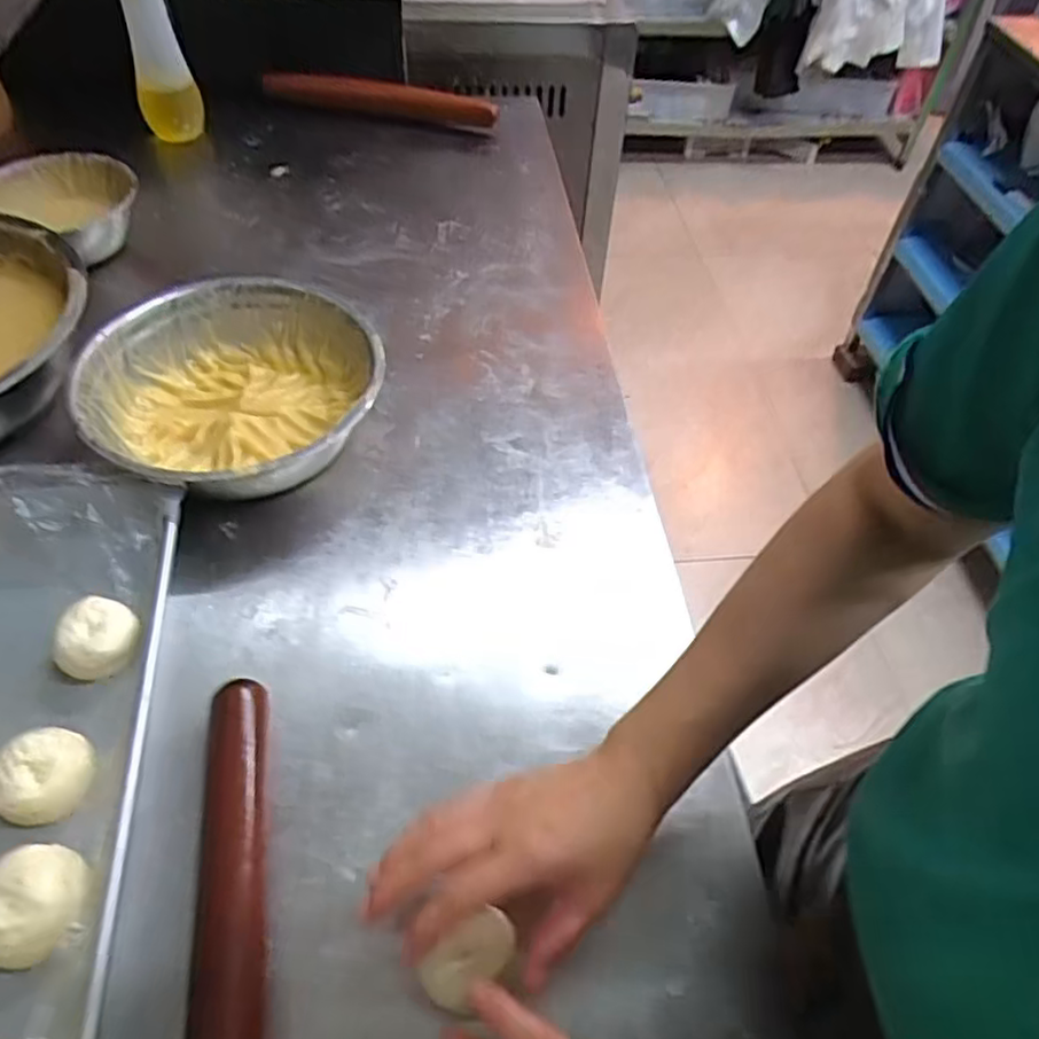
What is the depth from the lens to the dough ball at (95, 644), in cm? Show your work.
Opposite edges: (53, 636), (138, 636)
True size parallel to the image plane ≈ 6.0 cm
Size in pixels = 138 - 53 = 85 px
Focal length ≈ 760 px
Depth = focal length × true size / size in pixels = 760 × 6.0 / 85 = 53.6 cm
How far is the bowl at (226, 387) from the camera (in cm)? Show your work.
Opposite edges: (68, 387), (381, 387)
True size parallel to the image plane ≈ 27.7 cm
Size in pixels = 381 - 68 = 313 px
Depth = focal length × true size / size in pixels = 760 × 27.7 / 313 = 67.3 cm
